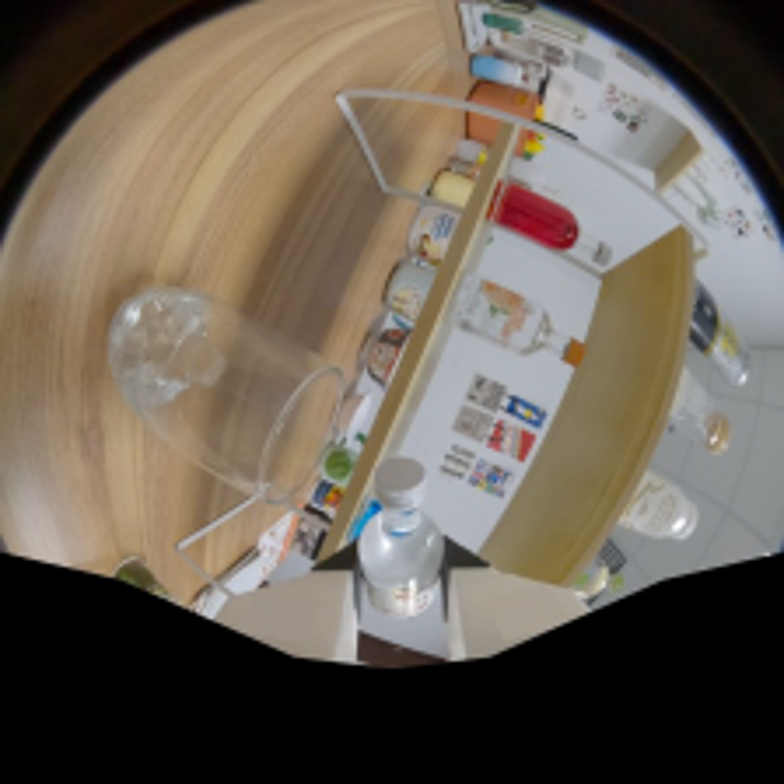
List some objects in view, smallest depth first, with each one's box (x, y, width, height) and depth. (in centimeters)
- clear drinking glass: [108, 287, 235, 217]; 8.9 cm
- wooden shelf: [318, 122, 200, 438]; 16.9 cm
- red bottle: [494, 182, 115, 84]; 16.9 cm
- wooden shelf: [480, 228, 213, 356]; 20.2 cm
- glass jar: [430, 168, 46, 38]; 50.8 cm
- glass jar: [410, 206, 48, 60]; 51.4 cm
- glass jar: [448, 158, 32, 24]; 51.7 cm
- glass jar: [385, 259, 49, 67]; 54.7 cm
- glass jar: [360, 326, 50, 62]; 56.3 cm

